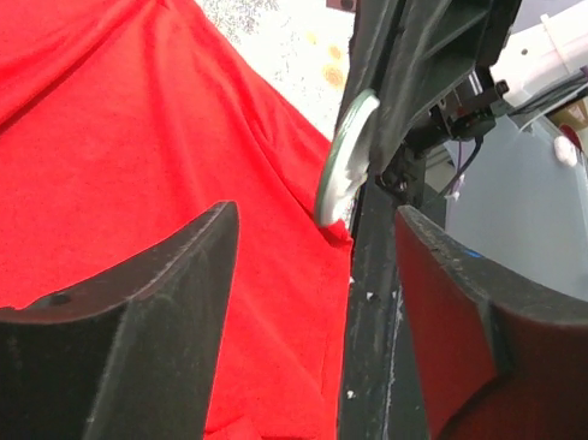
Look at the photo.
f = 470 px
Query: Lateral offset, tool tip to the red cloth at x=105, y=116? Answer in centimeters.
Result: The arm's lateral step to align the jaws with the red cloth at x=105, y=116 is 16.4 cm left.
Query: How far forward must the end effector still travel before its fingertips come level with the red cloth at x=105, y=116? Answer in centimeters.
Result: The fingertips would come level with the red cloth at x=105, y=116 after a forward move of 17.2 cm.
